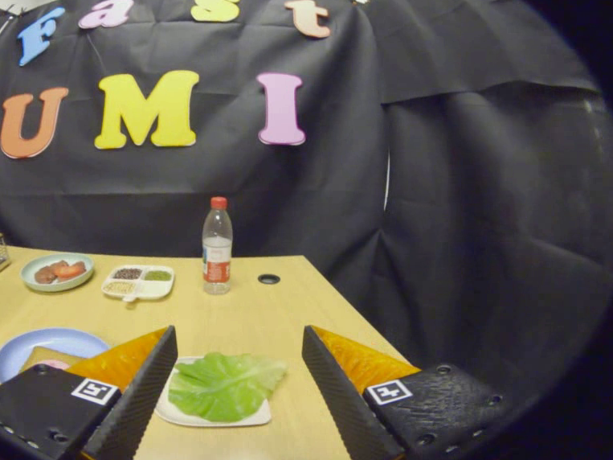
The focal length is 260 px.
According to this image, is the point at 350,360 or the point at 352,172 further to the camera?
the point at 352,172

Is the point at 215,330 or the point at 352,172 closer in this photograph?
the point at 215,330

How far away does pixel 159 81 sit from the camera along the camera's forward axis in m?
0.620

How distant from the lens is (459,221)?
2.253 ft

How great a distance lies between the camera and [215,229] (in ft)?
1.614

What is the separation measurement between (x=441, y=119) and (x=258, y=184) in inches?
26.91

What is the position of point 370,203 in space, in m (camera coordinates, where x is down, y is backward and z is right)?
(-0.115, -0.981, 0.253)

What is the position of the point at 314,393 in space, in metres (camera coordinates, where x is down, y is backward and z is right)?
(0.256, -0.286, 0.027)

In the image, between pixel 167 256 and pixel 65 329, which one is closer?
pixel 65 329

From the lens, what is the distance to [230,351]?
35.7 centimetres

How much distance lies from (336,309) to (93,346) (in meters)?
0.466

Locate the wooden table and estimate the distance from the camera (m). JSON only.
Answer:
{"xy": [251, 314], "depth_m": 0.476}

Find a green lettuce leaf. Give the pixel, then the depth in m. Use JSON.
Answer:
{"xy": [222, 385], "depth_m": 0.261}

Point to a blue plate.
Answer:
(38, 338)

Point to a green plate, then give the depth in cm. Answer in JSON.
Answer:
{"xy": [58, 272], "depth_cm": 39.4}

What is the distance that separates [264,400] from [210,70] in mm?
1011

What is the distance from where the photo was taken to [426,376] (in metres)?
0.078

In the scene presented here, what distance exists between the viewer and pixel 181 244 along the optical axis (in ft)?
2.622

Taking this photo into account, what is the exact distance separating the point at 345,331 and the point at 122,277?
20.04 inches

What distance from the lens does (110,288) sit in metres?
0.425

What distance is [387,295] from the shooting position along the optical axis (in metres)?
0.956

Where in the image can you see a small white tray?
(181, 418)

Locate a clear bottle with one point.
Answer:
[217, 246]
